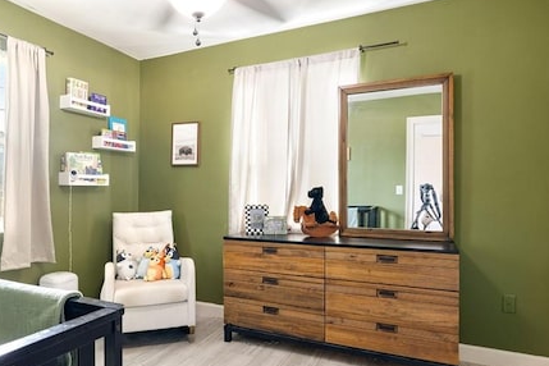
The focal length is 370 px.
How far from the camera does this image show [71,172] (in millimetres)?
2916

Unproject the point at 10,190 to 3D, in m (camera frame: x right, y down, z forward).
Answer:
(-1.90, 0.05, 2.47)

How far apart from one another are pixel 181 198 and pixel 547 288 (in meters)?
2.91

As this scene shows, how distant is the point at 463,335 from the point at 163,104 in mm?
3247

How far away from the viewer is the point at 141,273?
2.93 m

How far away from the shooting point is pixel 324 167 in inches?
124

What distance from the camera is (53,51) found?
2.88 metres

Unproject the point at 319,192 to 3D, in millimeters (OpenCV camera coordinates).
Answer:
(330, 75, 2975)

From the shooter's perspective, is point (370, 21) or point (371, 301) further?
point (370, 21)

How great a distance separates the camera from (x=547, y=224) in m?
2.64

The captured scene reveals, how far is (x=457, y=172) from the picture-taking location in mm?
2820

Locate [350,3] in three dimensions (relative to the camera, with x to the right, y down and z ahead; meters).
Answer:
(0.54, -1.34, 2.89)

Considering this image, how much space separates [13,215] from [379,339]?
2652 mm

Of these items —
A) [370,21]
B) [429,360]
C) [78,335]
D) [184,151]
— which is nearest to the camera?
[78,335]

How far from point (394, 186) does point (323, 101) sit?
34.7 inches

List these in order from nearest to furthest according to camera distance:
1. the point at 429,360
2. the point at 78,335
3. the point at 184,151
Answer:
the point at 78,335 < the point at 429,360 < the point at 184,151

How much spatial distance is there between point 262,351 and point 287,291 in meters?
0.49

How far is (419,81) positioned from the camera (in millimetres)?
2862

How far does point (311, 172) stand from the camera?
3.18m

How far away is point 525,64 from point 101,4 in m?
2.98

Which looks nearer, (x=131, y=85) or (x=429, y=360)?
(x=429, y=360)

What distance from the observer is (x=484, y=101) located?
277cm

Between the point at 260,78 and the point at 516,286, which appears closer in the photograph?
the point at 516,286
